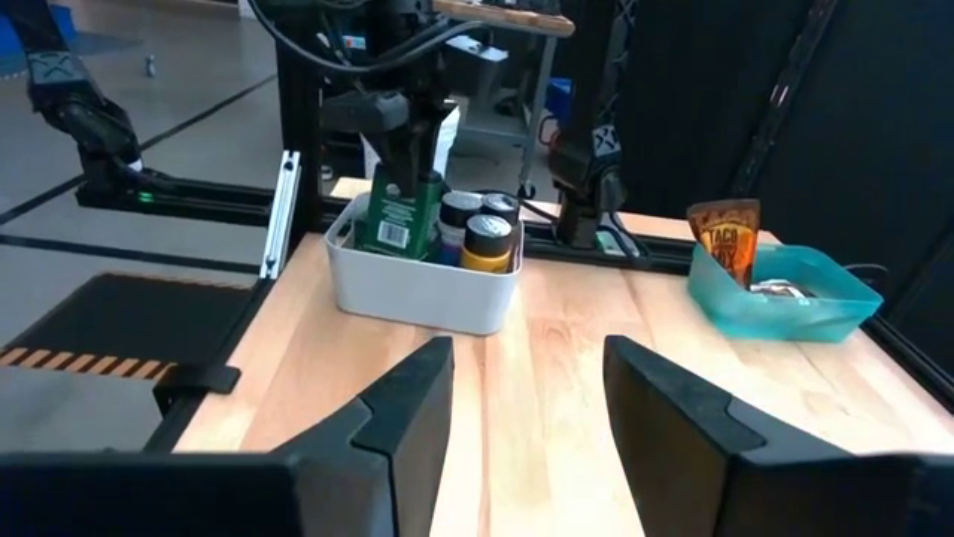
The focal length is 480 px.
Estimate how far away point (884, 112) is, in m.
1.127
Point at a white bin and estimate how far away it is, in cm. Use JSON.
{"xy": [389, 288], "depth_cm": 47.0}
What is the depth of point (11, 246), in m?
1.838
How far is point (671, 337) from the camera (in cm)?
54.0
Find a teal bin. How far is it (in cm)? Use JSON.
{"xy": [756, 315], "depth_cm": 54.6}
